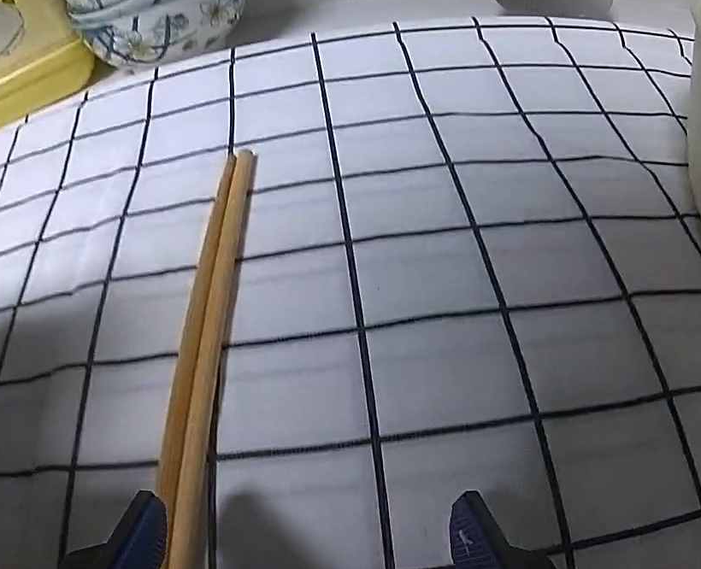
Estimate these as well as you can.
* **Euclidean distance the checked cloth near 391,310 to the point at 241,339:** 4.9 centimetres
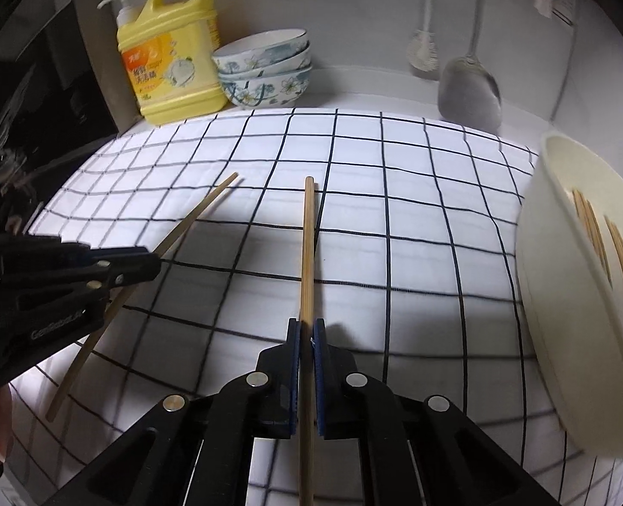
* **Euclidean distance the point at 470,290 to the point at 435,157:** 13.8 centimetres
